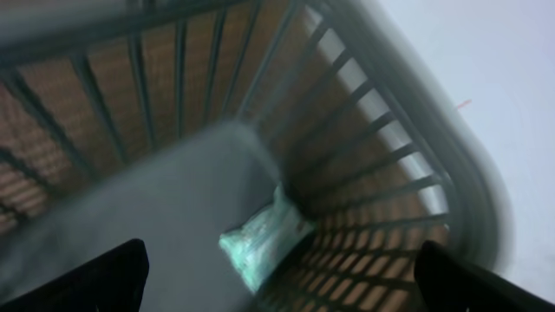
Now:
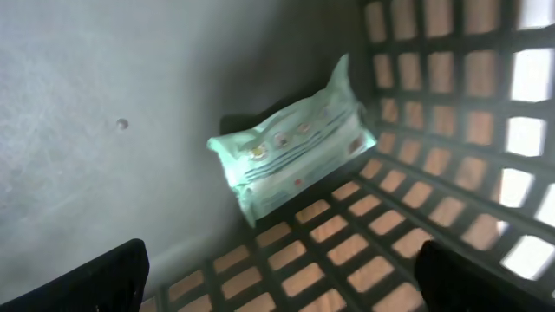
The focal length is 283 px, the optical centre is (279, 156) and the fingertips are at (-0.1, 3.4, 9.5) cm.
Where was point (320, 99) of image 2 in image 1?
[271, 206]
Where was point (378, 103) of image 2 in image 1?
[307, 202]
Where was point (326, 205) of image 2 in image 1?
[302, 269]
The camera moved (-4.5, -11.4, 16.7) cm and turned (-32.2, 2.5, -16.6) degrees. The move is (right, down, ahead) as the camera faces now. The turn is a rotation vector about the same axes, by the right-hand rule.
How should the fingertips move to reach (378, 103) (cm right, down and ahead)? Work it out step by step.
In image 1: (307, 202)
Lens distortion: small
Without the rotation = (307, 202) rotated by (32.2, -2.5, 16.6) degrees = (305, 44)
Shift in x = 305 − 378 = -73 px
Pixels from centre = 305 − 279 = 26 px
Depth = (focal length × move right − pixels from centre × move ahead) ÷ shift = (283 × (-4.5) − 26 × 16.7) ÷ (-73) = (-1273.5 − 434.2) ÷ (-73) = -1707.7 ÷ (-73) = 23.4 cm
Right of the camera = (x − centre x) × depth ÷ focal length = (378 − 279) × 23.4 ÷ 283 = 8.2 cm
Down from the camera = (y − centre y) × depth ÷ focal length = (103 − 156) × 23.4 ÷ 283 = -4.4 cm
From the fingertips = (right, down, depth) − fingertips = (8.2, -4.4, 23.4) − (-0.1, 3.4, 9.5) = (8.3, -7.8, 13.9) cm
Is that point where the fingertips would close? no
